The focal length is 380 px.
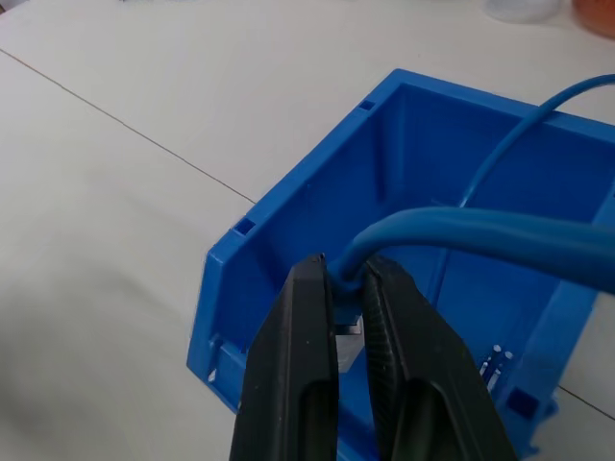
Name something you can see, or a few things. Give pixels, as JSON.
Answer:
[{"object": "cable", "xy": [453, 227]}]

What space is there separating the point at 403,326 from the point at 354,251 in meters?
0.017

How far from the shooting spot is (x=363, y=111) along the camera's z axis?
19.1 centimetres

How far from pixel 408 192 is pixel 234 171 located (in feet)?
0.504

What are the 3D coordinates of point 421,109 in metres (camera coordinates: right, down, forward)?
(0.063, -0.068, 0.205)

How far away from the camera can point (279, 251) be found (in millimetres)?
174

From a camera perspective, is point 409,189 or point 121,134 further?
point 121,134

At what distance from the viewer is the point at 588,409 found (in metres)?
0.173

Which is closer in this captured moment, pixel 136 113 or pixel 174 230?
pixel 174 230

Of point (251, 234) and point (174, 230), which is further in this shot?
point (174, 230)

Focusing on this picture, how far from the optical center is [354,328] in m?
0.098

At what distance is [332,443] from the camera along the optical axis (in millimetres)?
62

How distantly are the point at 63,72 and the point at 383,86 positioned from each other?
0.465 metres

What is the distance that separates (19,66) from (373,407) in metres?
0.651

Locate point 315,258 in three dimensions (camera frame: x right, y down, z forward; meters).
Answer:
(0.003, 0.006, 0.091)

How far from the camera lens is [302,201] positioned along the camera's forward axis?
175 mm

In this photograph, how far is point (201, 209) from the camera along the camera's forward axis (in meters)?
0.304

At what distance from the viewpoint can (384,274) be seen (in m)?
0.080
